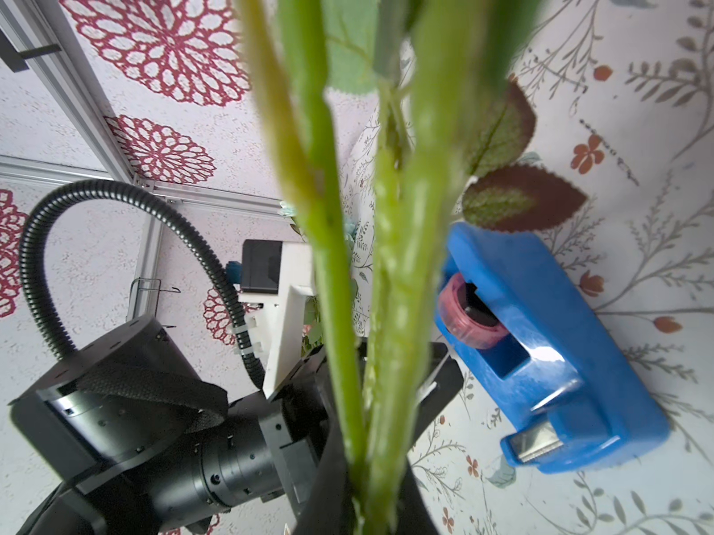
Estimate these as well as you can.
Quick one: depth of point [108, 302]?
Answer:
24.8 in.
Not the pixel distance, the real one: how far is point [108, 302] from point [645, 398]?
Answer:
31.8 in.
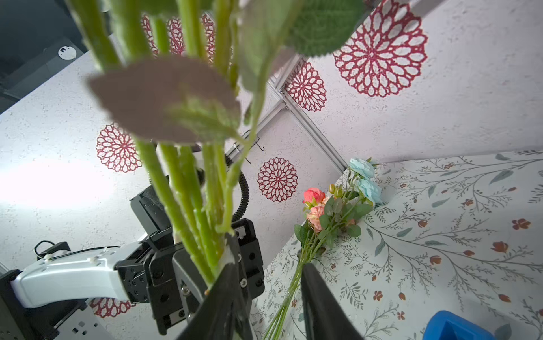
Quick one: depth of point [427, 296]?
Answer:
10.7 in.
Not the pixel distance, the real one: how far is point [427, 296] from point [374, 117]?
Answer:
16.3 in.
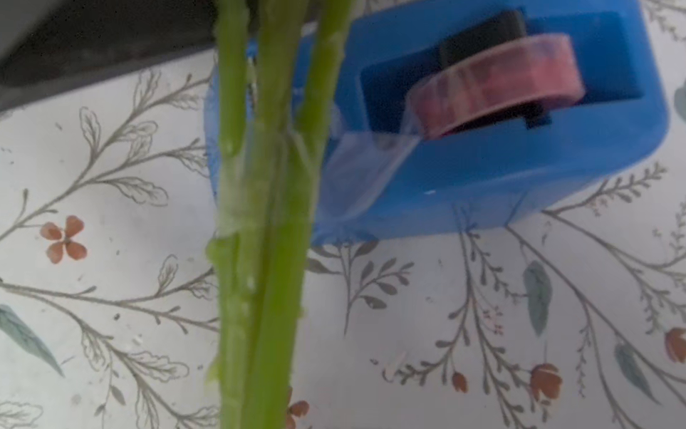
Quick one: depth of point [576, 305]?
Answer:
7.3 in.
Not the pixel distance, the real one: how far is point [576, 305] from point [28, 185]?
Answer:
7.3 in.
